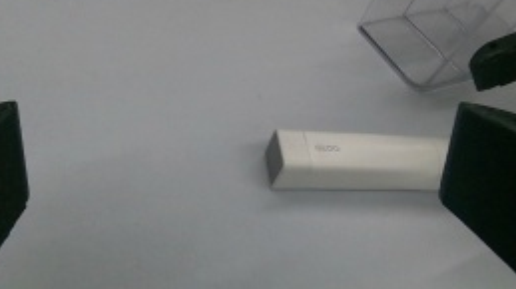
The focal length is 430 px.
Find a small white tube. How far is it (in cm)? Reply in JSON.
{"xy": [317, 160], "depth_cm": 17.5}
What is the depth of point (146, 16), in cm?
24.2
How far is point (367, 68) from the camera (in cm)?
25.0
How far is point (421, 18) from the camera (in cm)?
24.1
